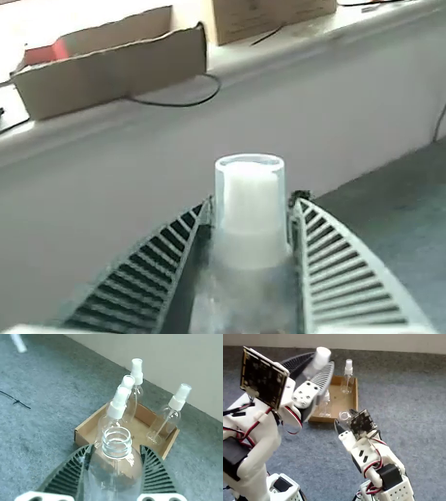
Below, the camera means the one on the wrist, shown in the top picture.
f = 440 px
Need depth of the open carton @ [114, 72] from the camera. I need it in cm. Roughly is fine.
About 42 cm.

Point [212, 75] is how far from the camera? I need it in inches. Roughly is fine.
About 18 in.

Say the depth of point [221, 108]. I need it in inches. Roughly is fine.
About 21 in.

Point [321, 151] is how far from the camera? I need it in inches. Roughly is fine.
About 26 in.

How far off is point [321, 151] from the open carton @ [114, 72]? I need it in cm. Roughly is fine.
About 35 cm.

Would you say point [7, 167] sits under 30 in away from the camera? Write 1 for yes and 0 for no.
1

